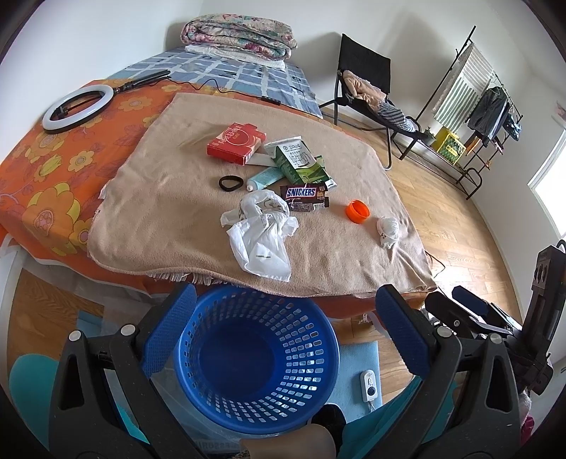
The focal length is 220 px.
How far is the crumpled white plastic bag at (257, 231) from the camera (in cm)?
28.0
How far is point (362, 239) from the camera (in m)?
0.386
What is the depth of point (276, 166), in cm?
41.1
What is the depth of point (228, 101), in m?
0.522
